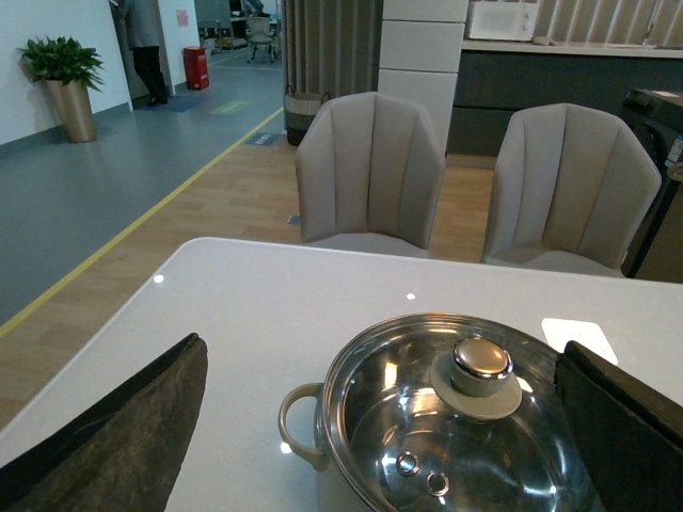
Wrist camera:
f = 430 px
| camera proximity the knob at (480,363) vs point (345,102) | the knob at (480,363) |
| camera-to-point (59,456) distance | 6.2 cm |
| the pot at (319,426) range from camera | 34.3 cm |
| closer to camera (point (265,306) vs point (409,461)) | point (409,461) |
| measured distance the knob at (480,363) to the pot at (319,426) | 13.7 cm |
| deeper of point (266,418) and point (368,332) | point (266,418) |
| point (345,102) → point (368,332) length | 112.9 cm |
